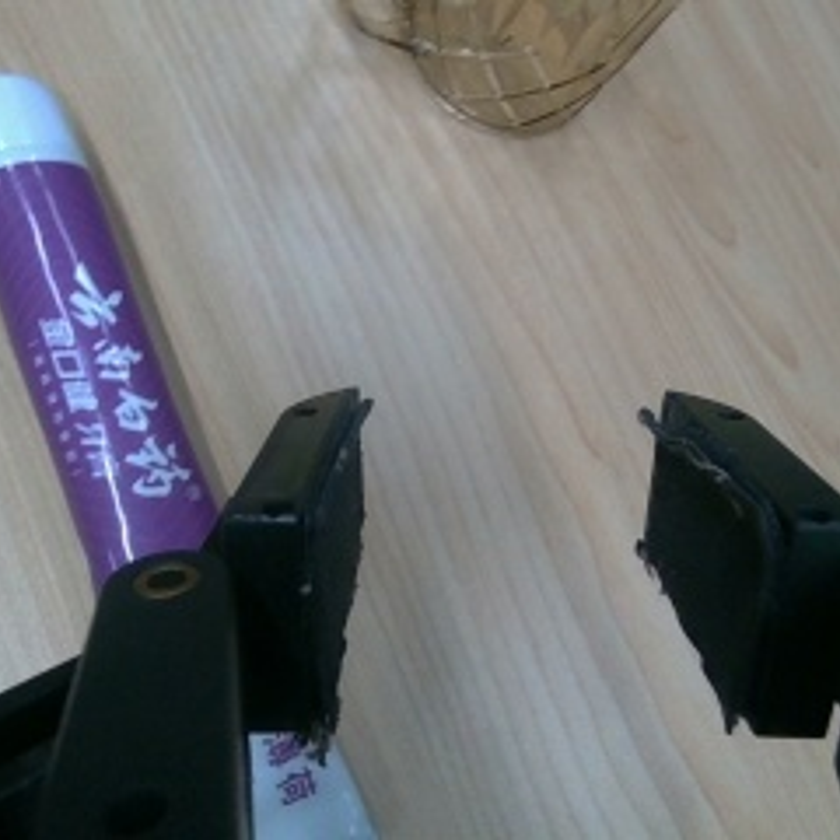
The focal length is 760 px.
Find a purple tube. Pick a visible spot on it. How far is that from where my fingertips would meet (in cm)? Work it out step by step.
Where the fingertips would meet: pixel (493, 463), depth ≈ 11.2 cm
Purple tube: pixel (141, 505), depth ≈ 16.3 cm
Forward = object depth − fingertip depth = 16.3 − 11.2 = 5.1 cm
Right of the fingertips ≈ -7.1 cm
Down from the fingertips ≈ 1.2 cm
Distance = √(forward² + right² + down²) = √(5.1² + (-7.1)² + 1.2²) = 8.8 cm
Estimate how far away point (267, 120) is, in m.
0.224
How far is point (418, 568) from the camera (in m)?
0.207
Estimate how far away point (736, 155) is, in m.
0.291
